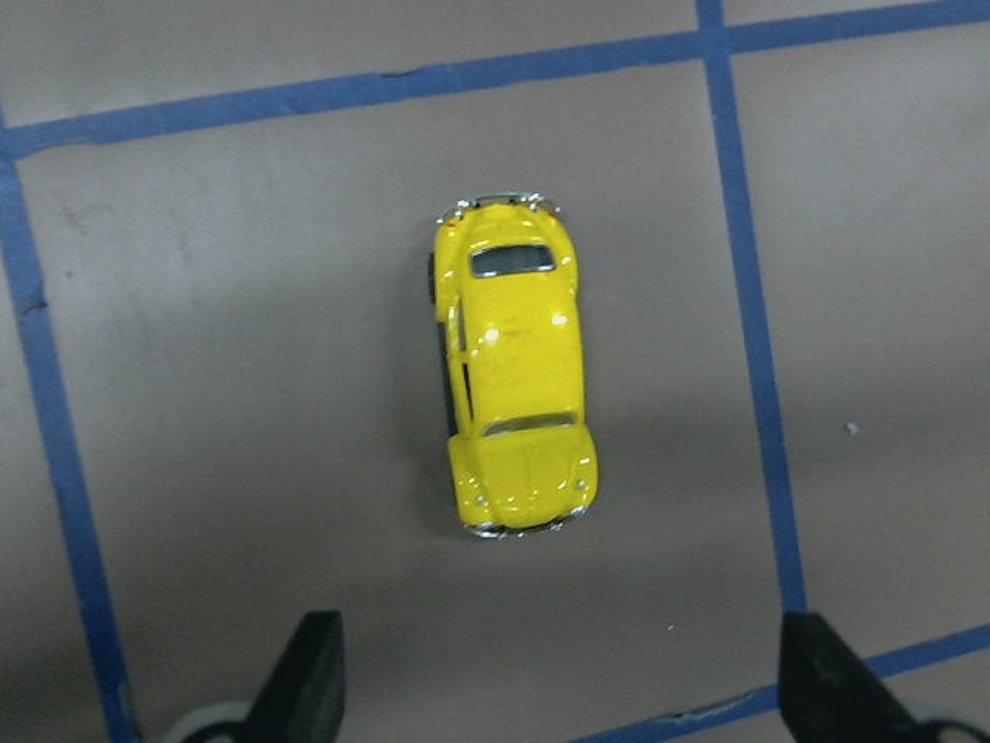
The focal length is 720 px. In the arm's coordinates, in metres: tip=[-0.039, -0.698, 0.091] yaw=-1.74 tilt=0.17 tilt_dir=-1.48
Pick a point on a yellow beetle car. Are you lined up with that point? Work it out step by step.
Yellow beetle car: at (503, 263)
Where the gripper would land: (500, 535)
Offset right in the image ~ 0.000 m
Offset up in the image ~ 0.088 m
Image right, in the arm's axes = (cos(yaw), sin(yaw)) = (cos(-1.74), sin(-1.74)) = (-0.168, -0.986)
Image up, in the arm's axes = (-sin(yaw), cos(yaw)) = (0.986, -0.168)
Move = offset right * image right + offset up * image up = 0.000 * (-0.168, -0.986) + 0.088 * (0.986, -0.168) = (0.087, -0.015) m
Target = tip + move = (-0.039, -0.698) + (0.087, -0.015) = (0.048, -0.713) m
Distance to move = sqrt(0.087**2 + (-0.015)**2) = 0.088 m
Lined up (within 0.02 m)? 0.088 >= 0.02, so no
